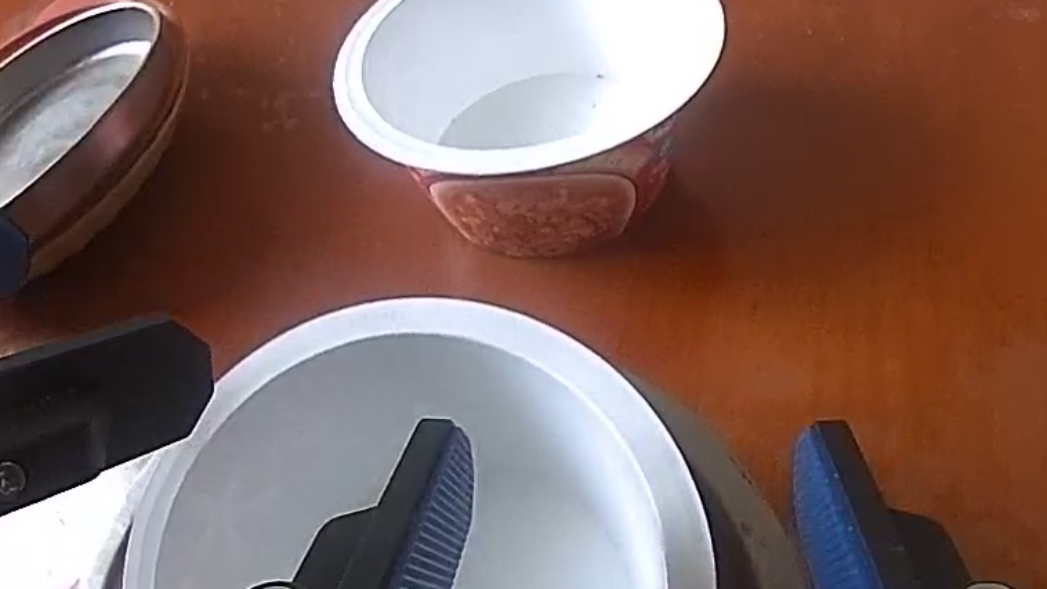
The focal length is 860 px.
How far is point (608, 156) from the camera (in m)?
0.201
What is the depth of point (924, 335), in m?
0.218
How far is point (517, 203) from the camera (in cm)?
21.8
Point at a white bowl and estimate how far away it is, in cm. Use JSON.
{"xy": [536, 50], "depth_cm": 28.2}
